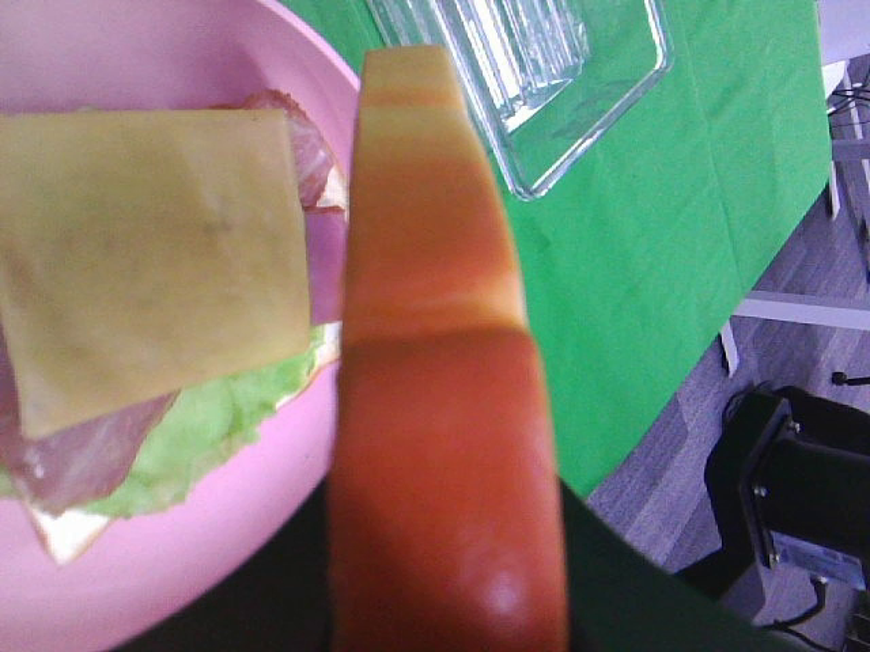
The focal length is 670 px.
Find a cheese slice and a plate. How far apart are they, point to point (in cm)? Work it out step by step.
Cheese slice: pixel (155, 270), depth ≈ 18.9 cm
Plate: pixel (86, 53), depth ≈ 19.8 cm
Difference across the image ≈ 6.8 cm
Depth difference = 19.8 - 18.9 = 0.9 cm
Distance = sqrt(difference across the image^2 + depth difference^2) = sqrt(6.8^2 + 0.9^2) = 6.9 cm
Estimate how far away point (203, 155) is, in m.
0.20
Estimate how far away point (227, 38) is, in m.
0.22
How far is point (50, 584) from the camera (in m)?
0.20
